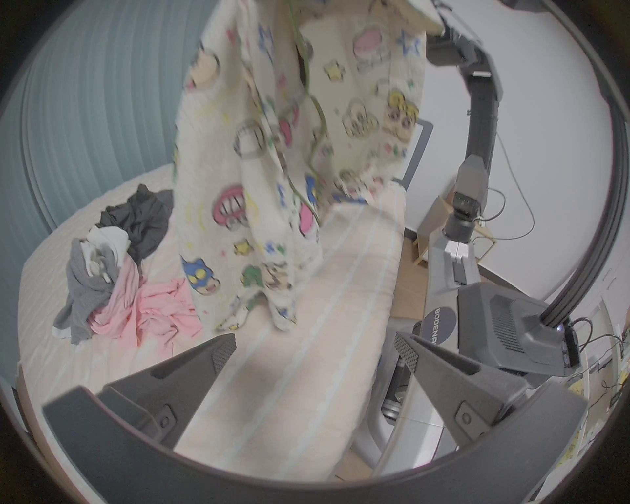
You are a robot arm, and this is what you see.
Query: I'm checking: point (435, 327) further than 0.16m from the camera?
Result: yes
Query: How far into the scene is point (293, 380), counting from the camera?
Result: approx. 0.238m
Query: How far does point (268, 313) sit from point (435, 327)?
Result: approx. 0.305m
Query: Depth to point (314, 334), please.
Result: approx. 0.301m
